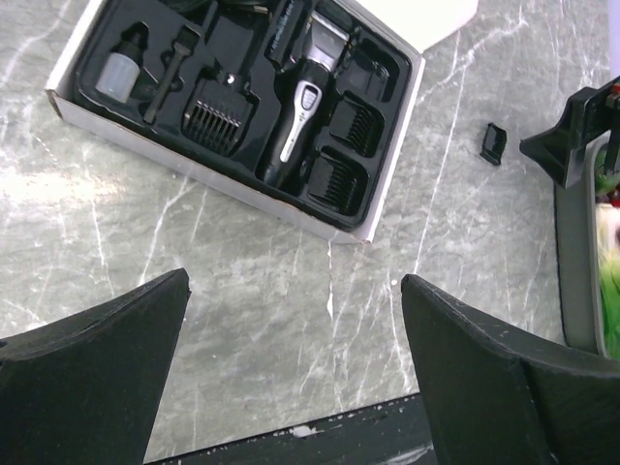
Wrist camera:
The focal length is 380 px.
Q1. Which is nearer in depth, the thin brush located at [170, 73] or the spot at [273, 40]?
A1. the thin brush located at [170, 73]

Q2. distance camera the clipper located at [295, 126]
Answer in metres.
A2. approximately 0.33 metres

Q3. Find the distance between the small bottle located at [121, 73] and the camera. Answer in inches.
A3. approximately 11 inches

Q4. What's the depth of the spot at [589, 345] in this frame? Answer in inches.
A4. approximately 21 inches

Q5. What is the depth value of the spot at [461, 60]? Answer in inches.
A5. approximately 20 inches

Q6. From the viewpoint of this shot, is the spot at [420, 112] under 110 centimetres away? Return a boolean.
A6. true

